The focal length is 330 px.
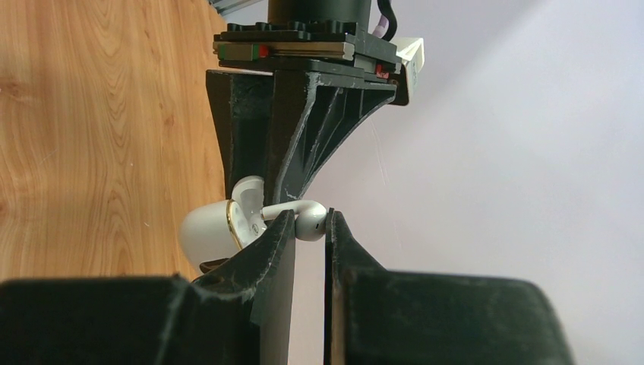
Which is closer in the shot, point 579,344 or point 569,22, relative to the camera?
point 579,344

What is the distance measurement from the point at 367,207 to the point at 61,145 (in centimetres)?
43.6

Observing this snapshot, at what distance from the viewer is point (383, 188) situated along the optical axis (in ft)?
1.880

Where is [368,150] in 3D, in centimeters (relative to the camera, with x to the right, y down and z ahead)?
(9.0, -5.5, 58.9)

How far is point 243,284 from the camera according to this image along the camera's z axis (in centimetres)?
7.0

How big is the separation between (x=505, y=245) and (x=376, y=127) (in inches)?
11.28

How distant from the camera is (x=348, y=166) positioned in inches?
23.41

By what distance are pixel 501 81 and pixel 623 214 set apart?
0.267 meters

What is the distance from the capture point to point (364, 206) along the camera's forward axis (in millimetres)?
577

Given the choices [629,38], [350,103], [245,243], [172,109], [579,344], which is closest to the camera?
[245,243]

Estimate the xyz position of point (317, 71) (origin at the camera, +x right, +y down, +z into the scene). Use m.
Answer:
(-0.001, -0.047, 0.140)

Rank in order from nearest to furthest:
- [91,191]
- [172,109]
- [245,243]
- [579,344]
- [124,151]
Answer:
1. [245,243]
2. [91,191]
3. [124,151]
4. [172,109]
5. [579,344]

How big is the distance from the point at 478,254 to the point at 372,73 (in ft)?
1.418

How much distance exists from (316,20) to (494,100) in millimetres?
486

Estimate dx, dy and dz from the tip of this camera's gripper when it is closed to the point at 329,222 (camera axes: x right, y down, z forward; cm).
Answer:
(1.0, -0.2, -2.4)

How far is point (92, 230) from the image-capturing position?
0.912ft

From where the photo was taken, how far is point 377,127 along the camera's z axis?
1.936 feet

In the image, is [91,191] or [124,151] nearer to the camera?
[91,191]

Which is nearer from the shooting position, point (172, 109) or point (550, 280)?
point (172, 109)

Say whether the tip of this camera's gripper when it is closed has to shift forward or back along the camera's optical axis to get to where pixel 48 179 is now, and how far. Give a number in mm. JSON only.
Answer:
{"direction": "forward", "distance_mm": 104}

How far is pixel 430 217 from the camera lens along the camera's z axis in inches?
21.48

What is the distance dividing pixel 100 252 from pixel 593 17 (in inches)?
29.51

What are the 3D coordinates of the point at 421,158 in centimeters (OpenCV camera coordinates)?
(17.7, -3.8, 56.3)

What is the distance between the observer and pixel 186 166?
429 mm

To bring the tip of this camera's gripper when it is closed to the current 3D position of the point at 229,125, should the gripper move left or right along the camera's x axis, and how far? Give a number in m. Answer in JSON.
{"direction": "left", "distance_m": 0.040}

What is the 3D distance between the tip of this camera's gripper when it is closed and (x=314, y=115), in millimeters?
53

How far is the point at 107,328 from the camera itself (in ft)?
0.100
